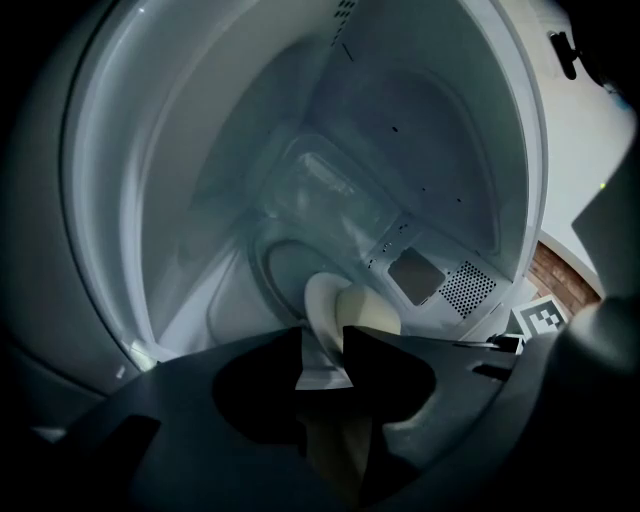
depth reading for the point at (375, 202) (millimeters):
299
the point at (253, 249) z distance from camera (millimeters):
163
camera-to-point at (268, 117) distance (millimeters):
109
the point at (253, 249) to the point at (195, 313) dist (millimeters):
98
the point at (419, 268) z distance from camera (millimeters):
239
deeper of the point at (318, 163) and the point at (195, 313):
point at (318, 163)
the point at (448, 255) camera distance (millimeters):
202
